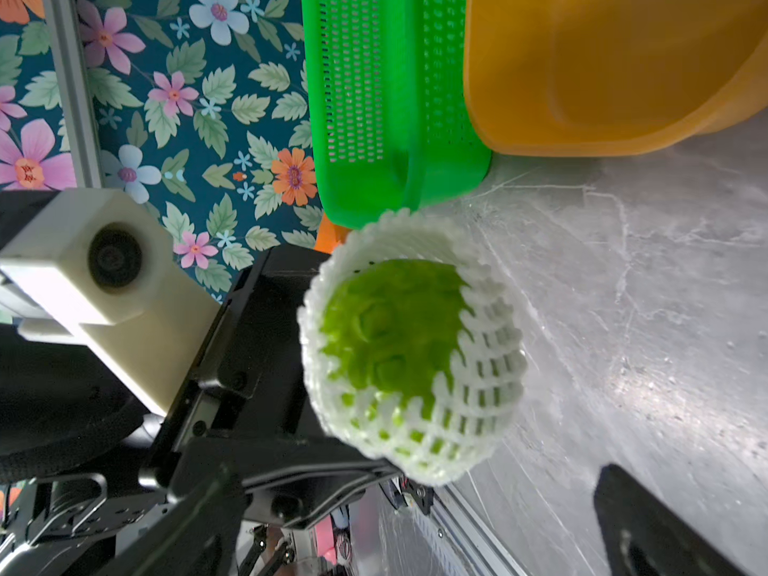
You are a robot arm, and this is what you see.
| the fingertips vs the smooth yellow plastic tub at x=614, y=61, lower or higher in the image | Lower |
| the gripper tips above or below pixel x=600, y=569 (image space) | Above |
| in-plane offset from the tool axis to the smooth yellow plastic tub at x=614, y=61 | Right: 118 millimetres and up: 101 millimetres |
